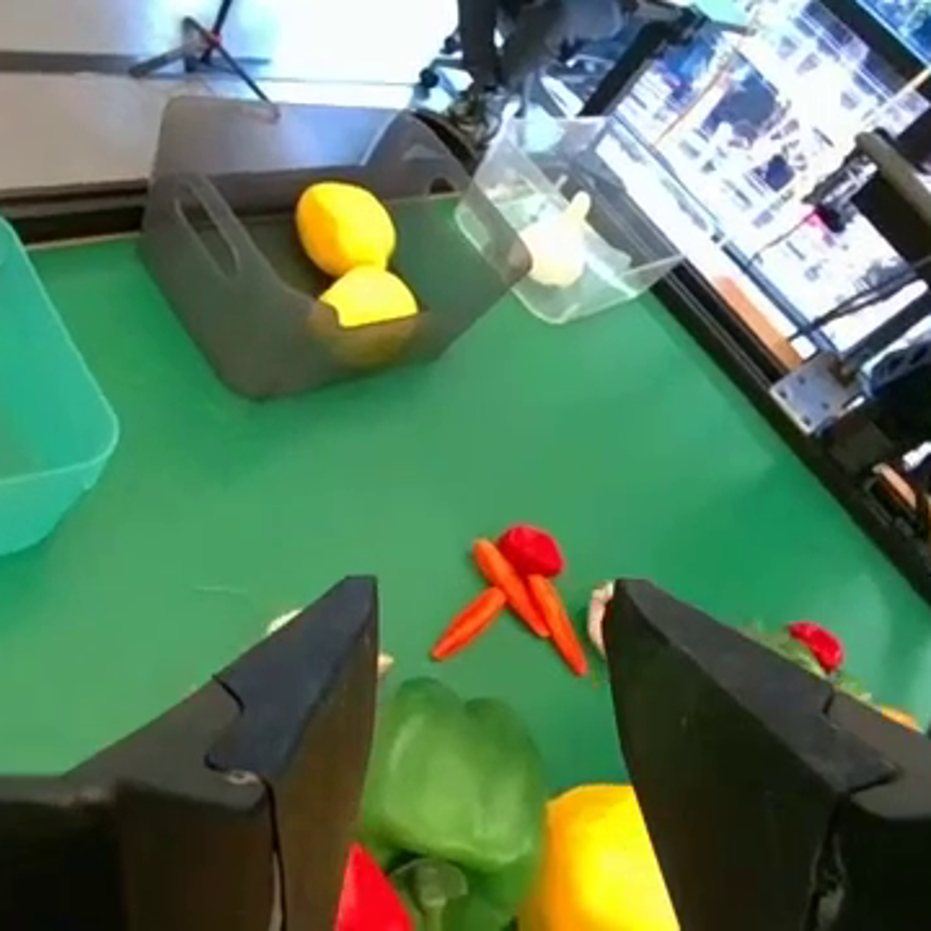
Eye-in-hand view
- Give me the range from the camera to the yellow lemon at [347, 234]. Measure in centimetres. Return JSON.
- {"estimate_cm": 49.0}
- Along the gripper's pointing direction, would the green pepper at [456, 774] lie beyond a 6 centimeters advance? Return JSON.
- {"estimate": true}
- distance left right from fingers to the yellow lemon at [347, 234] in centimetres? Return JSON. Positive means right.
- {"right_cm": -3.8}
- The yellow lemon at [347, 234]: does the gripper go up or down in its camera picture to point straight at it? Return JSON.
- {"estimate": "up"}
